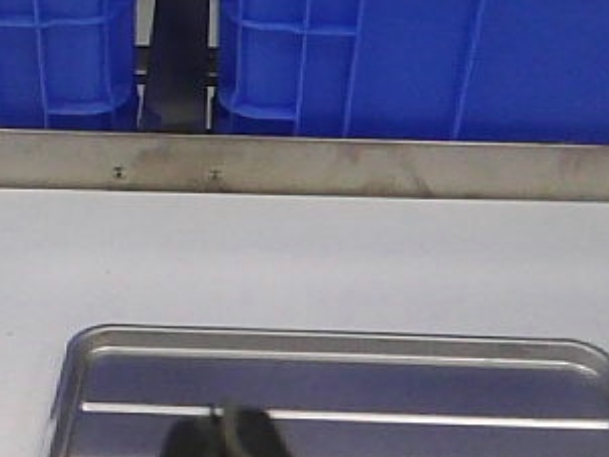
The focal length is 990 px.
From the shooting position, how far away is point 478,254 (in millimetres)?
546

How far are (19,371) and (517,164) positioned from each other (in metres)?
0.320

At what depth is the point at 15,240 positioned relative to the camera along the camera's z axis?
0.521m

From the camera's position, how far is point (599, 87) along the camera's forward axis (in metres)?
0.582

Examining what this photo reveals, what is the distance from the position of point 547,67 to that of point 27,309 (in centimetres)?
31.5

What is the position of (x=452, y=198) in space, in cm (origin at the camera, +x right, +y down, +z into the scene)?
(8.8, -1.8, 60.4)

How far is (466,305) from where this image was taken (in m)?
0.500

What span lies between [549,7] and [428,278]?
0.162 meters

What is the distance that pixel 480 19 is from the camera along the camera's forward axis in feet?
1.805

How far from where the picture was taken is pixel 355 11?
0.543 m

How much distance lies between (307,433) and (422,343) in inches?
3.15

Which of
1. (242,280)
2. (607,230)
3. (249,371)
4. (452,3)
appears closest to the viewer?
(249,371)

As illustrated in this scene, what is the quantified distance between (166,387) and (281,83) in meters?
0.219

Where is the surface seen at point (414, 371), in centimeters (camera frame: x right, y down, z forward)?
(4.8, 6.3, 44.3)

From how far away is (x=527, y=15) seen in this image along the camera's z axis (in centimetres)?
55.1

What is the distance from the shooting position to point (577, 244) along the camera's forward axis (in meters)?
0.563

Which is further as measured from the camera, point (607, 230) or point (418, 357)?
point (607, 230)

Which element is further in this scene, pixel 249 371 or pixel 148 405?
pixel 249 371

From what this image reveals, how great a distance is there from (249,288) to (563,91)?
221mm

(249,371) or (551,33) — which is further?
(551,33)

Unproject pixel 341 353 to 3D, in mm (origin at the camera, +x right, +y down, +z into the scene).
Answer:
(16, 56, 449)

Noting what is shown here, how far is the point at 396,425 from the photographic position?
1.344ft

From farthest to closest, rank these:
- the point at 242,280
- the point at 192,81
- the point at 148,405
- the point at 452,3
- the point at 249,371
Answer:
the point at 192,81 → the point at 452,3 → the point at 242,280 → the point at 249,371 → the point at 148,405
